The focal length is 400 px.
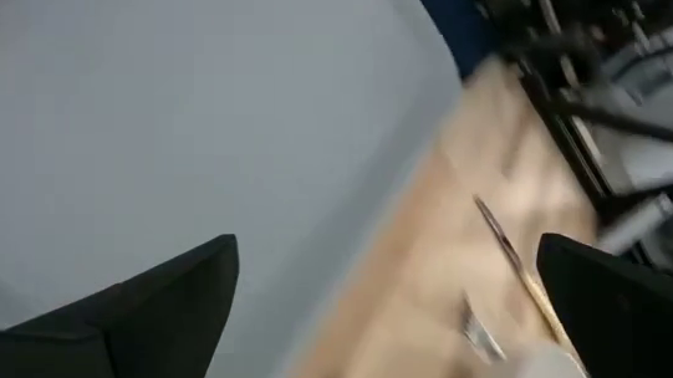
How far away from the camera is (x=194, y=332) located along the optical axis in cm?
8.4

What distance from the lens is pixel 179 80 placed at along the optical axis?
25.1 centimetres

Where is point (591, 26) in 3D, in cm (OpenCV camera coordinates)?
(27.0, -17.2, 40.8)

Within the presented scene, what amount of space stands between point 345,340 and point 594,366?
0.213 m

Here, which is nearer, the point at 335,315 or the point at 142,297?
the point at 142,297

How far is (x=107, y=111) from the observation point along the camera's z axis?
0.720ft

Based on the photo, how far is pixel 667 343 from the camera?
0.066 meters

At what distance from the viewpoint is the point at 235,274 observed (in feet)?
0.352

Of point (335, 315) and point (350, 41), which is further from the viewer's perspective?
point (350, 41)

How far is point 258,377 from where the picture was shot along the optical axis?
0.215 meters

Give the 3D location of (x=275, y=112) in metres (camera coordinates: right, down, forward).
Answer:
(-0.044, -0.055, 0.293)

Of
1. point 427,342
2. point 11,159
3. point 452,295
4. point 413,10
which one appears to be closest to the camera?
point 11,159

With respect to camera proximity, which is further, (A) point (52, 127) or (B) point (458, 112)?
(B) point (458, 112)

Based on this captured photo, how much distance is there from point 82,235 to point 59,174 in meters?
0.031

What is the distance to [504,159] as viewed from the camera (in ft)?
1.697

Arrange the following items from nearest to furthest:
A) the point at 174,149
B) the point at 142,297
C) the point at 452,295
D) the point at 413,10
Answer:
the point at 142,297 → the point at 174,149 → the point at 452,295 → the point at 413,10

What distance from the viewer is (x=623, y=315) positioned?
7.5cm

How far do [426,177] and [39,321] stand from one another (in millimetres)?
357

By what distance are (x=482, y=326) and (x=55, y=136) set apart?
14.51 inches

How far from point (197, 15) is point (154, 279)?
0.795 ft

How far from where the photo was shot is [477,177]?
1.499 ft

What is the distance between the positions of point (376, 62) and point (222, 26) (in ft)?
0.526

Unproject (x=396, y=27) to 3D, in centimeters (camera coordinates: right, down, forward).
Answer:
(6.5, -17.5, 43.1)
